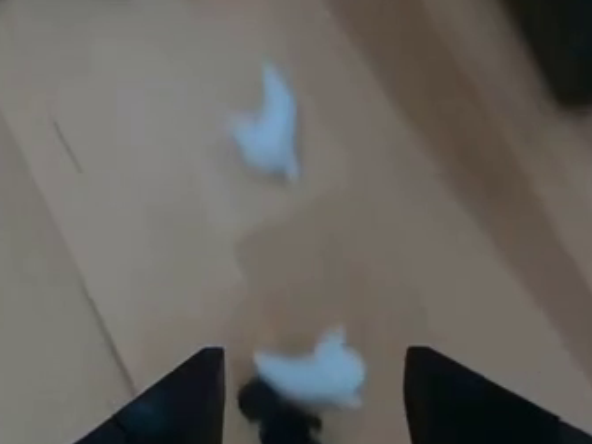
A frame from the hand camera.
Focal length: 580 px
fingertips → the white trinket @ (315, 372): 59 mm
